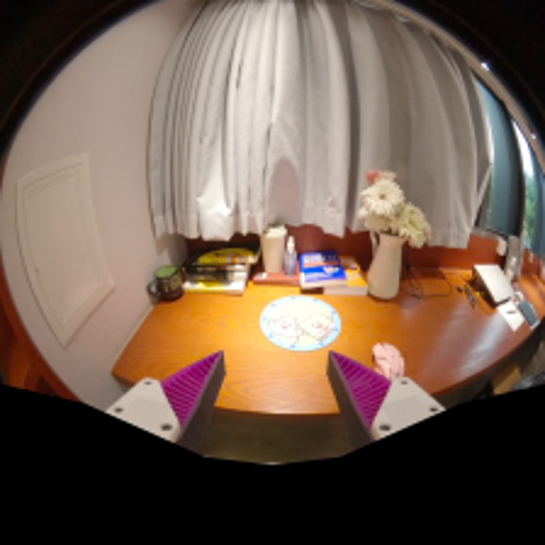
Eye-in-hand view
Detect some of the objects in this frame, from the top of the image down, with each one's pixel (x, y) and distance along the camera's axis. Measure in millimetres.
white flower: [385, 198]; 470 mm
white flower: [409, 222]; 481 mm
white flower: [371, 222]; 535 mm
beige tumbler: [273, 237]; 670 mm
clear plastic bottle: [290, 254]; 686 mm
blue book: [324, 268]; 701 mm
white flower vase: [383, 273]; 606 mm
dark green mug: [166, 285]; 613 mm
black cable: [417, 290]; 654 mm
round blue placemat: [288, 322]; 563 mm
pink cloth: [388, 361]; 376 mm

